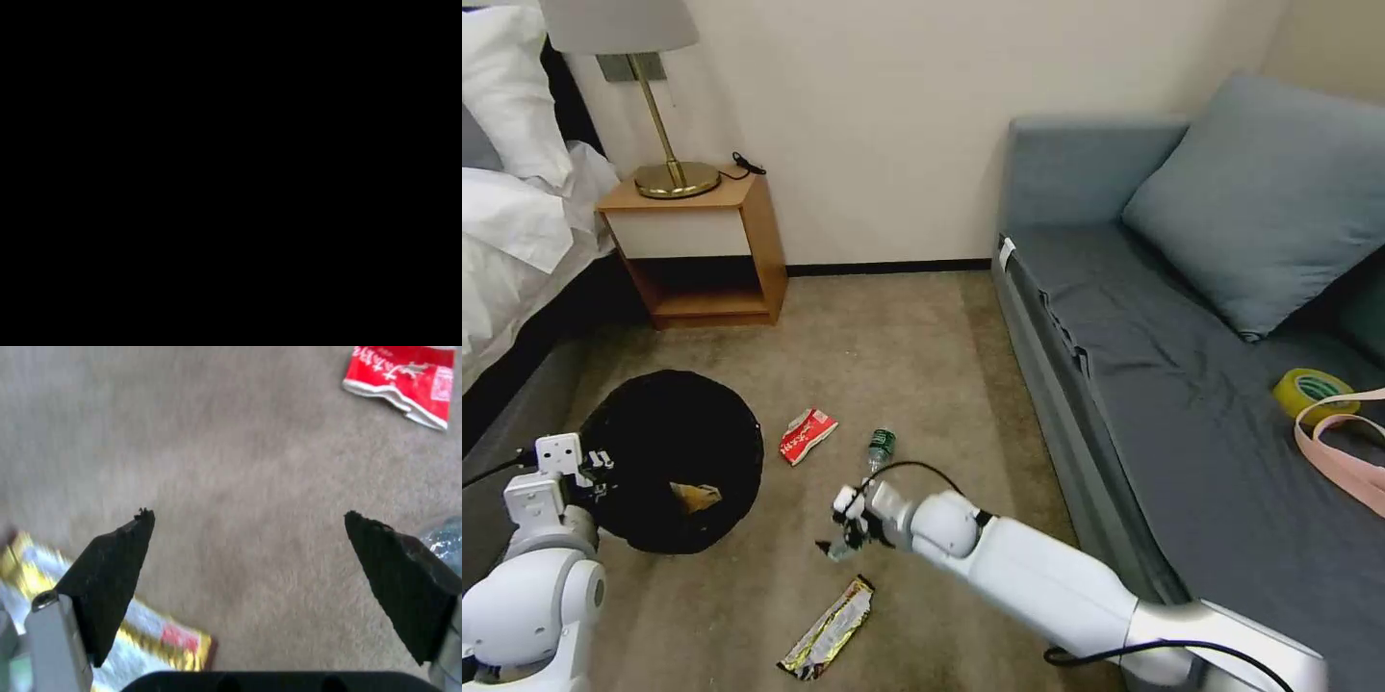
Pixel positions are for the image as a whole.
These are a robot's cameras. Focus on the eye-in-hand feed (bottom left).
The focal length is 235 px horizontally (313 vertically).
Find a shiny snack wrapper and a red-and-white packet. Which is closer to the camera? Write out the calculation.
Shiny snack wrapper: pixel (144, 639), depth ≈ 19.7 cm
Red-and-white packet: pixel (404, 379), depth ≈ 34.1 cm
Compare the depths: 19.7 < 34.1
Closer: shiny snack wrapper
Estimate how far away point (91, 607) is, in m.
0.07
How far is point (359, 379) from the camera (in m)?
0.34
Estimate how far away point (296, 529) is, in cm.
26.4
